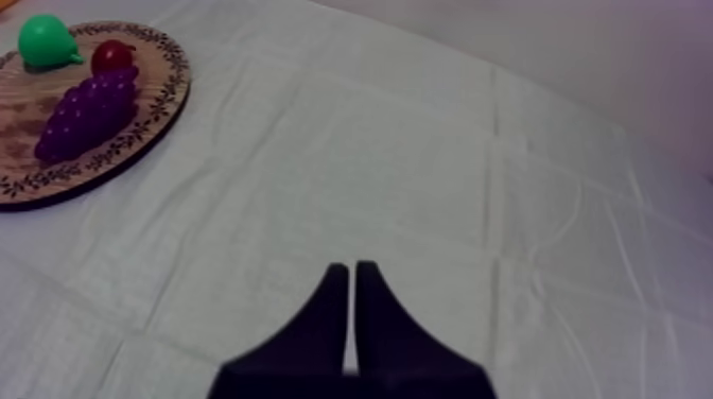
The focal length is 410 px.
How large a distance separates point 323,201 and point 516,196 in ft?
0.658

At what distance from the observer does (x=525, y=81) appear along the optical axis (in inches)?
22.99

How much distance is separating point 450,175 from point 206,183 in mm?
230

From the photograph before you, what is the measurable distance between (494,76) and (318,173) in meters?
0.340

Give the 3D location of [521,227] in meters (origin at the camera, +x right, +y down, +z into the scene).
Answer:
(0.149, 0.026, 0.383)

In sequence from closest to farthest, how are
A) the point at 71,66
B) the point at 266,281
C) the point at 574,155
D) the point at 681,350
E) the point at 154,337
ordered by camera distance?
the point at 154,337, the point at 266,281, the point at 681,350, the point at 71,66, the point at 574,155

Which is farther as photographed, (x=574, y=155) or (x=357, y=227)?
(x=574, y=155)

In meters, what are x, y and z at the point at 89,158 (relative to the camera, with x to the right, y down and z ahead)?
(-0.247, -0.038, 0.304)

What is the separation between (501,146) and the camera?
18.09 inches

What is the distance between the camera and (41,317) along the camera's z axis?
0.217 meters

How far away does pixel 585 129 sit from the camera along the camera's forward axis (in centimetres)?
54.5

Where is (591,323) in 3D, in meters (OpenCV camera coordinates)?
(0.204, 0.112, 0.327)

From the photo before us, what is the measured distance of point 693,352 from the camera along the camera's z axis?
0.330 m

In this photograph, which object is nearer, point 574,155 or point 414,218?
point 414,218

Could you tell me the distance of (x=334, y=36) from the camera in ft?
1.721

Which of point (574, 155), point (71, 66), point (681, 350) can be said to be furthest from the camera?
point (574, 155)

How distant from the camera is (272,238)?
0.311 m

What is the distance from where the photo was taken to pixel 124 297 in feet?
0.811

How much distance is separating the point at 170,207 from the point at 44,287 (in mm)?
124

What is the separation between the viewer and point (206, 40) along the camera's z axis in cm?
46.3

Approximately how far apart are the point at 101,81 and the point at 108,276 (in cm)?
18.1

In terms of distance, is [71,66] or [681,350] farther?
[71,66]

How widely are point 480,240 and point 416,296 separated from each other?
0.091m
